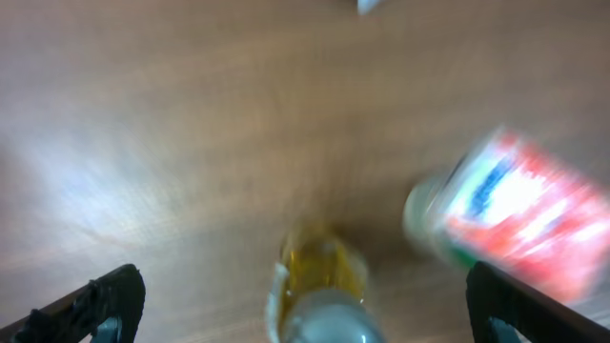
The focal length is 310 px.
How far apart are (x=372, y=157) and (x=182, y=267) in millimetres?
166

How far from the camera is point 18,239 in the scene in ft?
0.76

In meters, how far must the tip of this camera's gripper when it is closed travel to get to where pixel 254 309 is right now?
0.15

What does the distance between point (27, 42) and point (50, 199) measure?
13.0 centimetres

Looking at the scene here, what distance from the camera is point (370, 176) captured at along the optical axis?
239 millimetres

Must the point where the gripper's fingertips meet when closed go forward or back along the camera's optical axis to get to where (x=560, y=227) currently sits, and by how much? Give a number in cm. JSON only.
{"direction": "forward", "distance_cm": 3.1}

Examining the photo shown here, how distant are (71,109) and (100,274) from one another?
0.433ft

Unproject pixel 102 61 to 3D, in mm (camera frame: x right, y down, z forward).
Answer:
(-164, -90, 247)

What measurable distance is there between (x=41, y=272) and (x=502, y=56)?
39.8 cm

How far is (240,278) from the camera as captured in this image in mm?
231

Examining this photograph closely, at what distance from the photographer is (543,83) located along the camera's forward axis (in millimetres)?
248

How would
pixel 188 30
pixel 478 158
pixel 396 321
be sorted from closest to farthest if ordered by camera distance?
pixel 478 158 < pixel 396 321 < pixel 188 30

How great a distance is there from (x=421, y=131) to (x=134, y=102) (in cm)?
22.8

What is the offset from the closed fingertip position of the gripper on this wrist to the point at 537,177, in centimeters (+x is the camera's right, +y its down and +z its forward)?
(9.8, -3.2, 3.4)

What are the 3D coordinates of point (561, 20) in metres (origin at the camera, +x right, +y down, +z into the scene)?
(0.212, -0.126, 0.254)

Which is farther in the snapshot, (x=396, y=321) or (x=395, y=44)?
(x=395, y=44)

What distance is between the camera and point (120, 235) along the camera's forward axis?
233 millimetres

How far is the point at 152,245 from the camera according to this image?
23.3 centimetres

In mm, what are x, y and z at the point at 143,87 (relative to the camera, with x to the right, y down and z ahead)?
(-129, -68, 245)

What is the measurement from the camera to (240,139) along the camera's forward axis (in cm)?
24.1

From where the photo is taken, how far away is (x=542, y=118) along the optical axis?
9.66 inches

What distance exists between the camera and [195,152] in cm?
24.0

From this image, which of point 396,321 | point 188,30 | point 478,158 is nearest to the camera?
point 478,158

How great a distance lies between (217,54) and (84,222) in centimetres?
16.6

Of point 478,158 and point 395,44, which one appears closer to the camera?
point 478,158

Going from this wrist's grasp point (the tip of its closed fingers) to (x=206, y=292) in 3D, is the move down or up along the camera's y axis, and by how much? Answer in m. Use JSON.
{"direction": "down", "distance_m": 0.055}

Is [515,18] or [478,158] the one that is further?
[515,18]
